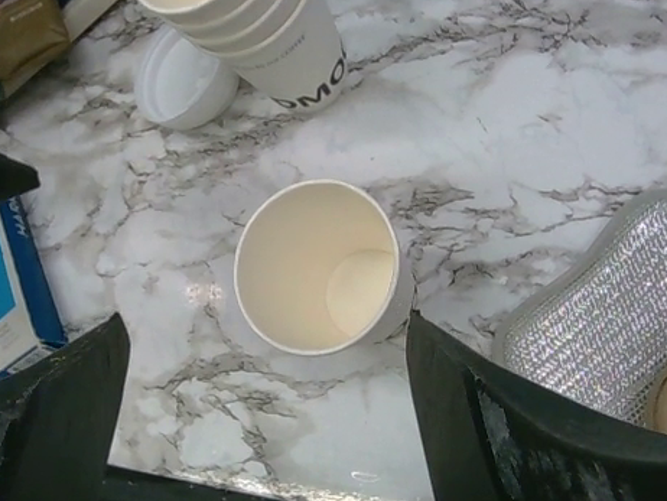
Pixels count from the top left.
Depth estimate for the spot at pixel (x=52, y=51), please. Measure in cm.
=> 47.0 centimeters.
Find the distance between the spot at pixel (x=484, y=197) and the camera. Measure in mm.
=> 372 millimeters.
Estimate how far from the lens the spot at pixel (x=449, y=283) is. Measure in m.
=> 0.367 meters.
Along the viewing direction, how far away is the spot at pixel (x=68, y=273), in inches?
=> 18.7 inches.
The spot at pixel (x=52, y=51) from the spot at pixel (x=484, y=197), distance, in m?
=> 0.378 meters.
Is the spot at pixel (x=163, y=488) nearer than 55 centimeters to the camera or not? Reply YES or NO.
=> YES.
